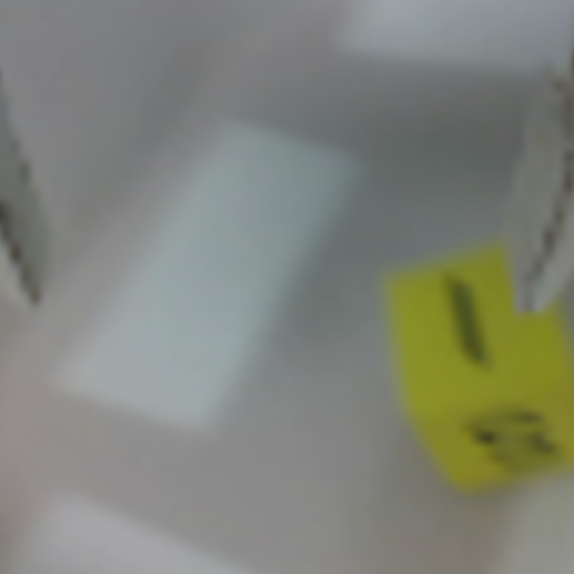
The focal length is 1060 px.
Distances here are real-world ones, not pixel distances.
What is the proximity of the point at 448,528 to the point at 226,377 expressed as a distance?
68 mm

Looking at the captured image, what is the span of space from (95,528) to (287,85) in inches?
5.07

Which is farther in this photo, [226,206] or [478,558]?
[226,206]

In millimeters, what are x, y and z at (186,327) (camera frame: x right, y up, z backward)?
(-25, -10, -268)

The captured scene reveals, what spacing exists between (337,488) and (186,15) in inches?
5.92

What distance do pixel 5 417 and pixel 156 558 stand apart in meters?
0.062

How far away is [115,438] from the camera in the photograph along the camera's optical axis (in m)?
0.257

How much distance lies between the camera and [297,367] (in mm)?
251

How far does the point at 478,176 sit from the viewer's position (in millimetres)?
252

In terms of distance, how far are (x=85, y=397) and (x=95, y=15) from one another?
0.372ft

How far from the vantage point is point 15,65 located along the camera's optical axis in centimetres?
29.0

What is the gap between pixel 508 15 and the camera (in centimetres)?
28.0

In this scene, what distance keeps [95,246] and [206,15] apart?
0.075 m

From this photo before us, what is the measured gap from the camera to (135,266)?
0.284m

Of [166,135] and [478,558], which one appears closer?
[478,558]

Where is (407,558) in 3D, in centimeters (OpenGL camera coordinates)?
(2.4, -5.4, -21.4)

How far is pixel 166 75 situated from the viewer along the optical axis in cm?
30.6

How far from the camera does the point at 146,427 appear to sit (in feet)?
0.836

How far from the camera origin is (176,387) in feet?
0.848

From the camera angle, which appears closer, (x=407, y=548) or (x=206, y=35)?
(x=407, y=548)

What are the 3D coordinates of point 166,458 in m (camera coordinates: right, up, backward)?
(-0.028, -0.040, -0.248)
